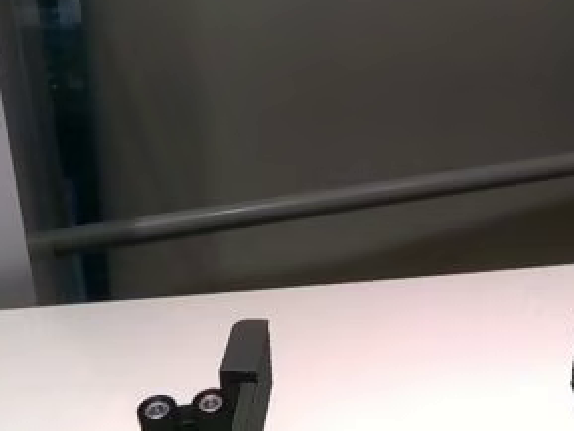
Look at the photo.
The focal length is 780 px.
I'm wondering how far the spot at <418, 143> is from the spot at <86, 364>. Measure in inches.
20.9
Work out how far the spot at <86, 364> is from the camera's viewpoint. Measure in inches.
17.8
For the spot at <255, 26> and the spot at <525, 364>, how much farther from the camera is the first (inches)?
14.6
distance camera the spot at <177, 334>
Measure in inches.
18.4
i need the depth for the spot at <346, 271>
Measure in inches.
35.2
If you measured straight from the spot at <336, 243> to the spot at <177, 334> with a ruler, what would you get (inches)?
16.8
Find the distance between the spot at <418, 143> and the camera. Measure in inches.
34.9
